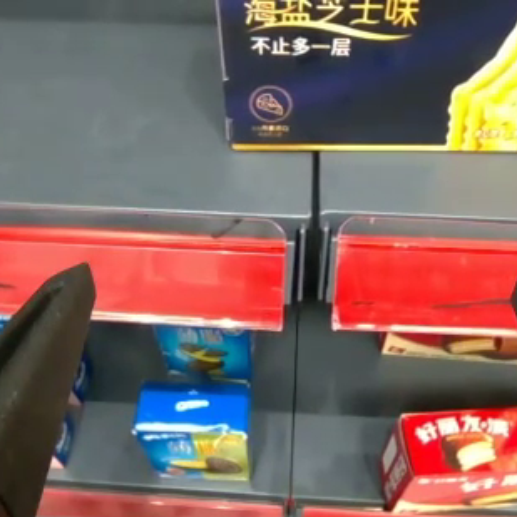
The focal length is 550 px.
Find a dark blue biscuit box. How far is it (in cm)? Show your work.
Location: (191, 419)
Edges: (134, 431), (246, 431)
Size in the image = 246 − 134 = 112 px
Actual size ≈ 9.7 cm
Depth = focal length × actual size / size in the image = 550 × 9.7 / 112 = 47.6 cm
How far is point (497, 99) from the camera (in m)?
0.21
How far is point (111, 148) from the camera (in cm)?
24.3
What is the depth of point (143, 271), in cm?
22.5
